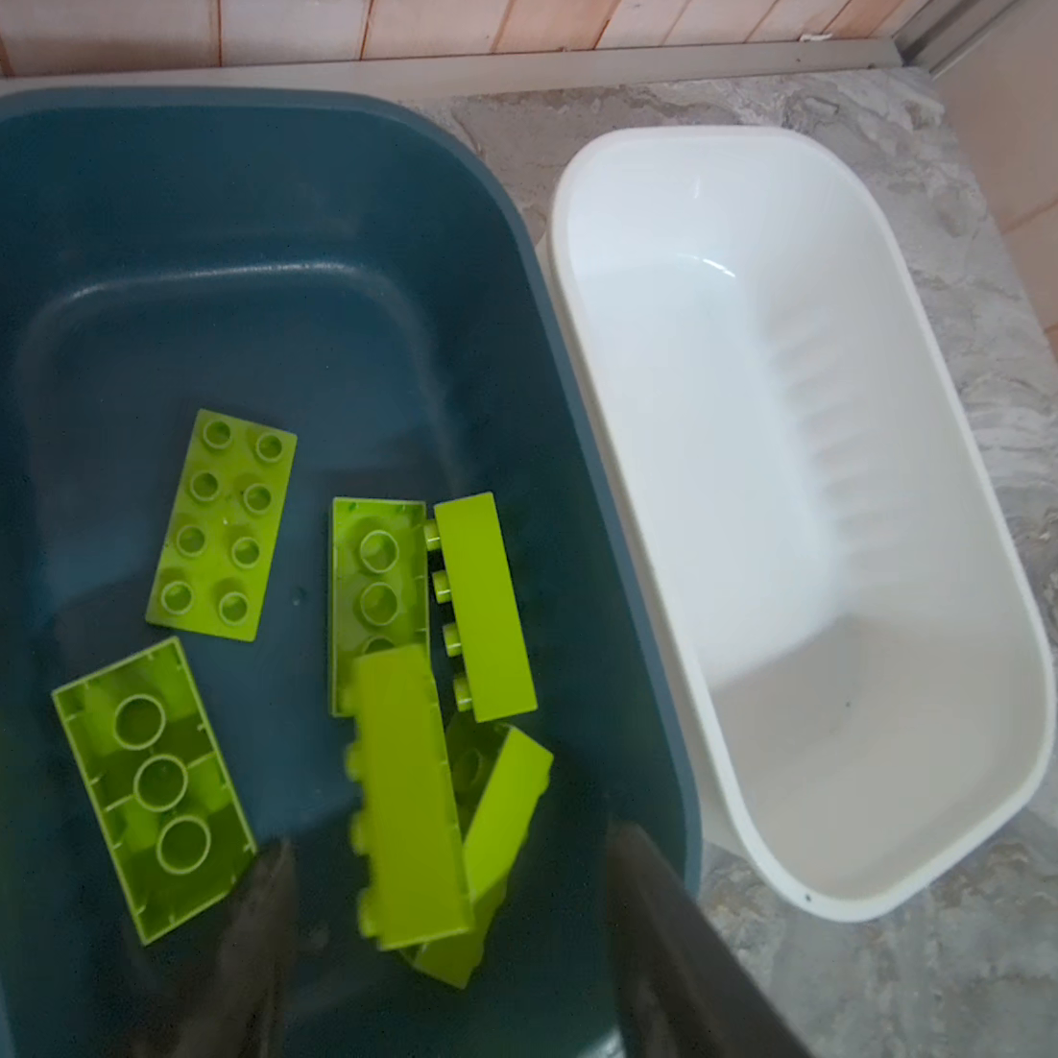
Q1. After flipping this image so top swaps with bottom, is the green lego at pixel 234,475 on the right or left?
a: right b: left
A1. b

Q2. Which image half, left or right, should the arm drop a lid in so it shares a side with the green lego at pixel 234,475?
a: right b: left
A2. b

